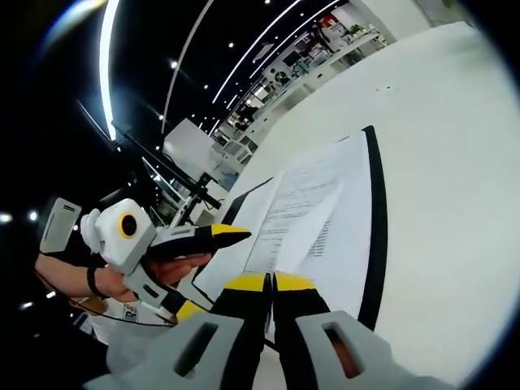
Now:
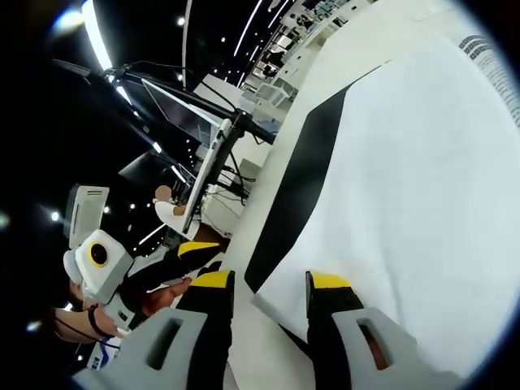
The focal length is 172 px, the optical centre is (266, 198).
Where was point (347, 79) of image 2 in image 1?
[255, 184]
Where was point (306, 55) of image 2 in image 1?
[271, 119]
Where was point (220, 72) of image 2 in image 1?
[196, 119]
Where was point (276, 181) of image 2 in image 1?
hidden
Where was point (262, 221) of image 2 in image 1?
hidden
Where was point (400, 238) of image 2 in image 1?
[231, 255]
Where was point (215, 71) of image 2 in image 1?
[193, 115]
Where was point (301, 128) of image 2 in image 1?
[230, 208]
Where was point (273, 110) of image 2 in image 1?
[237, 164]
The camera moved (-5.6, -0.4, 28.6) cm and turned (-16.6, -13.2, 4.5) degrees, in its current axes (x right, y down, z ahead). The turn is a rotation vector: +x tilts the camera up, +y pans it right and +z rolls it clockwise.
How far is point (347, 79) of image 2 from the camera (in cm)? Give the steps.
Same point in image 1: (255, 184)
Lens distortion: too large to triangulate
Estimated depth: about 20.3 cm
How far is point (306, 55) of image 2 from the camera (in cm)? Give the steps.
Same point in image 1: (271, 119)
Lens distortion: too large to triangulate
Estimated depth: about 165.6 cm
